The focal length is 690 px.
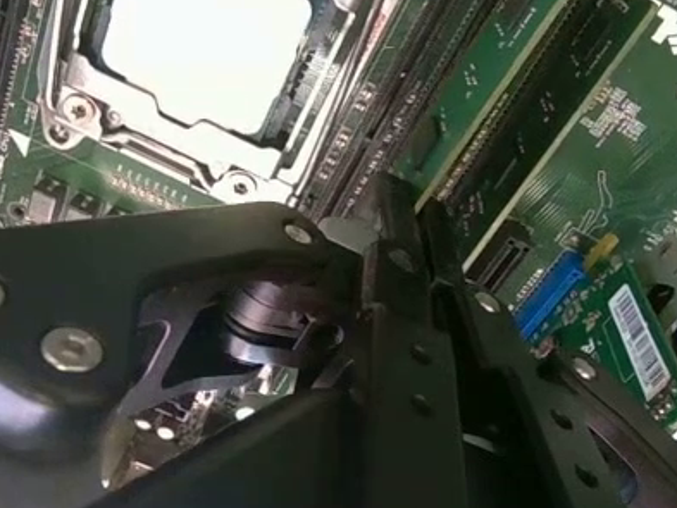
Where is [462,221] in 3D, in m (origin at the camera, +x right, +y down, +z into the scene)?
(0.032, -0.008, 0.175)

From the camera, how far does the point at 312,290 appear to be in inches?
4.71

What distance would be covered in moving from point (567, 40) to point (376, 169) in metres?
0.06

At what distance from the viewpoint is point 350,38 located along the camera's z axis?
0.16 m

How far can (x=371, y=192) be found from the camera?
17.7cm

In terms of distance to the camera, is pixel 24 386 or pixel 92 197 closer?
pixel 24 386

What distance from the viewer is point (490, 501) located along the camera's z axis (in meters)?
0.09

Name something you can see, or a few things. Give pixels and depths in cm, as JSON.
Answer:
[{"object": "processor socket", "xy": [211, 16], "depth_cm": 16.0}]

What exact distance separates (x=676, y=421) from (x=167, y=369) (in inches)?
3.72

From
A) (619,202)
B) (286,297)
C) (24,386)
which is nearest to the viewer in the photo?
(24,386)

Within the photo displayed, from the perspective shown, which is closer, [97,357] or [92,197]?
[97,357]

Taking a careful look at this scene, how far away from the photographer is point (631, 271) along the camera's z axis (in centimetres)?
16.2

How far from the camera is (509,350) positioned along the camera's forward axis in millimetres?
114

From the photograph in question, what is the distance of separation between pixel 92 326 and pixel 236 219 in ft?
0.13

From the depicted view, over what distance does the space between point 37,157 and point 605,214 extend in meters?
0.16

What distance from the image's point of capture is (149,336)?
0.10 metres

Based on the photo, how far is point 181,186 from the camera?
0.19 meters

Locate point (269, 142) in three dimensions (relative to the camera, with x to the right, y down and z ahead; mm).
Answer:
(-18, -29, 178)
